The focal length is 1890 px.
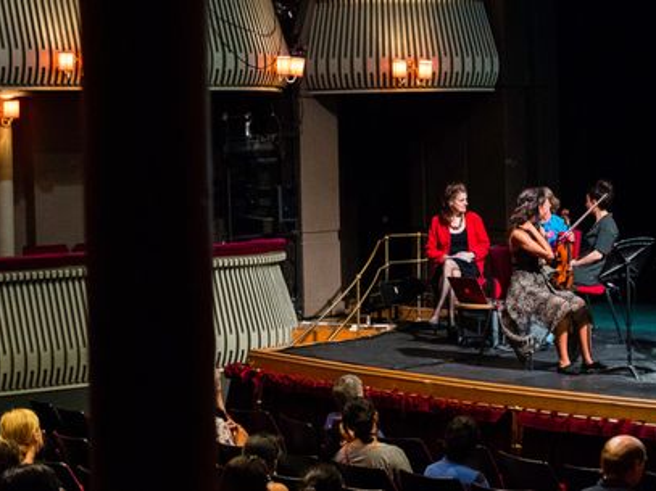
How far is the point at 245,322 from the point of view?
44.1 ft

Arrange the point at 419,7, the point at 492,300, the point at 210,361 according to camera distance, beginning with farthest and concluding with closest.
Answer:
the point at 419,7 → the point at 492,300 → the point at 210,361

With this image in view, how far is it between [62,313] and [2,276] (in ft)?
1.75

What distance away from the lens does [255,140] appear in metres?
16.1

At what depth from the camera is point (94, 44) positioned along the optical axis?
2805 mm

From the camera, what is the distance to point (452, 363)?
37.6 feet

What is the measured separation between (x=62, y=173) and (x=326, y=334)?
2635 mm

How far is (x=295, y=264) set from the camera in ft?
52.8

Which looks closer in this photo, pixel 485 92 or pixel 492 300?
pixel 492 300

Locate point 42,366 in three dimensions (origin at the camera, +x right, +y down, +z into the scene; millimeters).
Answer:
(-1915, 812, 12753)

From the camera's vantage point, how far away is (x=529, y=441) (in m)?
9.98

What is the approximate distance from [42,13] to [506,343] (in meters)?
4.27

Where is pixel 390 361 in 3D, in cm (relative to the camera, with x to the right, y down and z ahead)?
(39, 71, 1164)

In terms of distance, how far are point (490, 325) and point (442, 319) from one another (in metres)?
2.59

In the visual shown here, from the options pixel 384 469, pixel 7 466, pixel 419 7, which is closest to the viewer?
pixel 7 466

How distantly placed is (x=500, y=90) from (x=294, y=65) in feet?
6.95

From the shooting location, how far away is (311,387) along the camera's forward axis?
11.5 meters

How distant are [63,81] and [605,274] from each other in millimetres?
5008

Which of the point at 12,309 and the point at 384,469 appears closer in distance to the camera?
the point at 384,469

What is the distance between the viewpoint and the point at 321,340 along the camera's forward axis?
1453 cm

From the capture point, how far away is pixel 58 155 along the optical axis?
15602mm

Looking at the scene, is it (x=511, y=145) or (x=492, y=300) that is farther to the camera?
(x=511, y=145)

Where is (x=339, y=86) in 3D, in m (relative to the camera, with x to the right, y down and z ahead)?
(0.09, -1.32, 15.62)
